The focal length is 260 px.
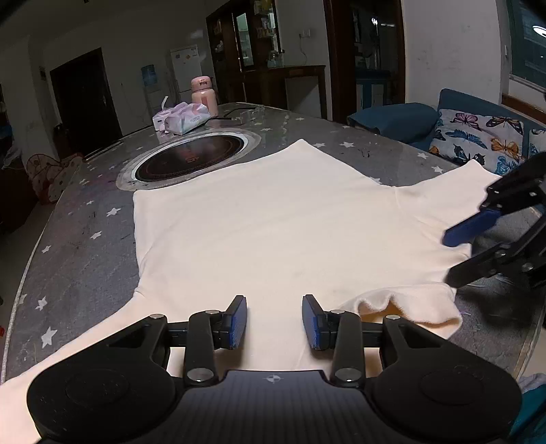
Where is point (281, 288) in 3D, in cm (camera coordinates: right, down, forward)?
(0.5, 3.5, 18.4)

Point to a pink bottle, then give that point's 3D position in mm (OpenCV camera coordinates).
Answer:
(204, 94), at (-224, -463, 690)

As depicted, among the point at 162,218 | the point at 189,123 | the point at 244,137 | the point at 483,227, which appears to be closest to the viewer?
the point at 483,227

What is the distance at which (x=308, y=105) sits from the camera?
2.625 m

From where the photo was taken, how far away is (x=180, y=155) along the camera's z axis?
498mm

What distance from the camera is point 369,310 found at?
133 mm

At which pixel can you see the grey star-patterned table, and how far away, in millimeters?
[78,246], 274 millimeters

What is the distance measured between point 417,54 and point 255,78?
141.7 centimetres

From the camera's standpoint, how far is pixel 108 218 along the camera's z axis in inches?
12.55

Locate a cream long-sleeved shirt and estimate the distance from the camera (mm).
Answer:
(273, 222), 249 mm

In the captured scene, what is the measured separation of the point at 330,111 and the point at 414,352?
9.071ft

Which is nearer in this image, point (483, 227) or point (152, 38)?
point (483, 227)

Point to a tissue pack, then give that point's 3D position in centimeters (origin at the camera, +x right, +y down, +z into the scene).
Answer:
[183,118], at (-25.3, -33.6, 61.1)

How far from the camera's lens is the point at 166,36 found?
3140 mm

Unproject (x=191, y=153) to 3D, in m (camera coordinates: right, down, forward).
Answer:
(-0.176, -0.183, 0.495)

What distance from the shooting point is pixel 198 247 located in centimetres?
23.0

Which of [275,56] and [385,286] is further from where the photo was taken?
[275,56]

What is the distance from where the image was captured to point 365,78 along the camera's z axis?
8.112 feet

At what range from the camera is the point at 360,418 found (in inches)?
1.68

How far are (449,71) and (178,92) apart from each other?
402.9cm

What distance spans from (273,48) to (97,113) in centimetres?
316.6

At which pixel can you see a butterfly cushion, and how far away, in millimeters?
(474, 137), 1002 millimeters

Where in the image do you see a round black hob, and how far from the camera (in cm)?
(191, 157), 47.6 cm
